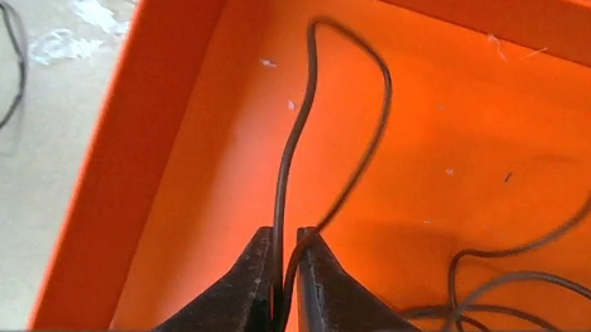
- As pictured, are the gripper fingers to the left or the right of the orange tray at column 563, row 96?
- Left
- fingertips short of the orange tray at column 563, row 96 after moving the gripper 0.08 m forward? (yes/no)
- No
